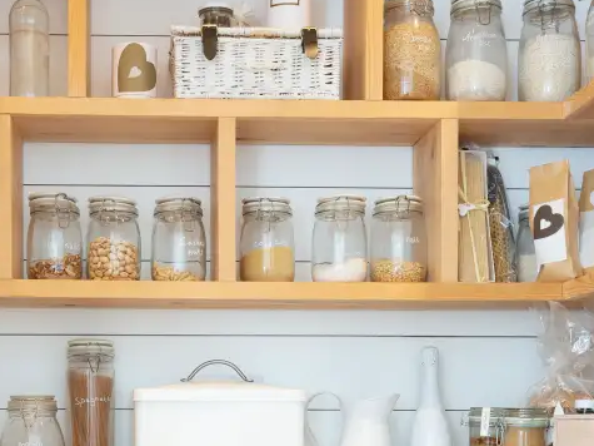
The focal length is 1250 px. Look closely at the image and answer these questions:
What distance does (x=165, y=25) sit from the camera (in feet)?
8.93

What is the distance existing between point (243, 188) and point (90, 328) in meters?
0.44

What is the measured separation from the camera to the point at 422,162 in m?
2.67

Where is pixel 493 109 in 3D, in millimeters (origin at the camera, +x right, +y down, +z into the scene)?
(391, -225, 2494)

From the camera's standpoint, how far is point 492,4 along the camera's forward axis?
2.54 meters

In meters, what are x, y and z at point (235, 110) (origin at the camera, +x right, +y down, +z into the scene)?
(-0.12, -0.22, 2.47)

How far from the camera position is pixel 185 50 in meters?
2.48

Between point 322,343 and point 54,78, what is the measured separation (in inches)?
32.1

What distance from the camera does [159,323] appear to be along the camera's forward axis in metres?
2.68

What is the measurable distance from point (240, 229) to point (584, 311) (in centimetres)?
72

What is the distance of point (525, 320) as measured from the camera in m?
2.74

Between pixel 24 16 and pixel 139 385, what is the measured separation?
2.63 ft

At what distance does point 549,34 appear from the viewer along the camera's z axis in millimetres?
2501

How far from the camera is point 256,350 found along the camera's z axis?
2.68 meters

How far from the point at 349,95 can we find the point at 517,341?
2.11ft

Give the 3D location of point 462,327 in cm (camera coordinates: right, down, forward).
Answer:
(36, 23, 272)

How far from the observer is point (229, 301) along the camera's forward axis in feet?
8.24

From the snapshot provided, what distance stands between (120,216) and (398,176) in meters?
0.63
